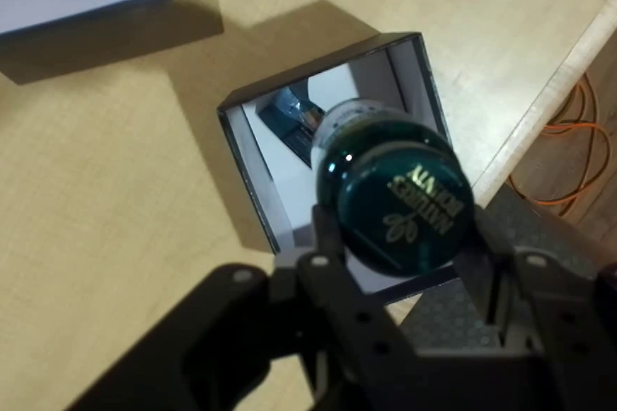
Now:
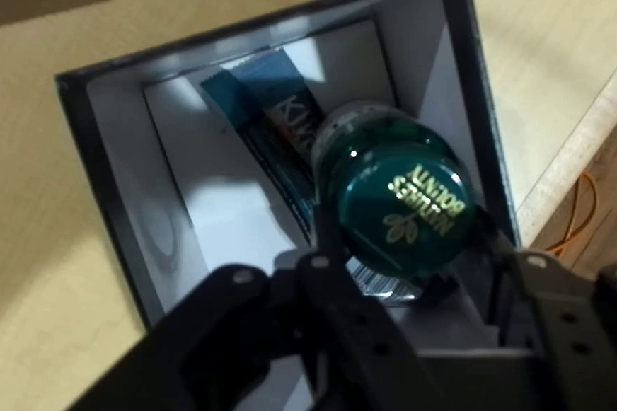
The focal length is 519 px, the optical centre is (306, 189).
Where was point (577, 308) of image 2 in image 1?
on the gripper
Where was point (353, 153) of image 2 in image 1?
moved
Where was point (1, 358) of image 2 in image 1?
[155, 259]
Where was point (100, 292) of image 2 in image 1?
[215, 218]
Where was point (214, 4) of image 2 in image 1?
[287, 33]
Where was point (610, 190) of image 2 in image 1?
out of view
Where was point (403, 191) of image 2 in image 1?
moved
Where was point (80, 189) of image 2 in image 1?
[203, 153]
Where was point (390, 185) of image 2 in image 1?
moved
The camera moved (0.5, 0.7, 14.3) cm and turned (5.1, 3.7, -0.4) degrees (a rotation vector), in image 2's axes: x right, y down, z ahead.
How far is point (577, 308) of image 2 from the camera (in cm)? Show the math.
Match in image 1: it moves with the camera, so can't triangulate
Depth by eye ≈ 10.2 cm
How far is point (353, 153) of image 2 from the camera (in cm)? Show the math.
Match in image 1: it moved, so can't triangulate
Depth by eye ≈ 16.3 cm
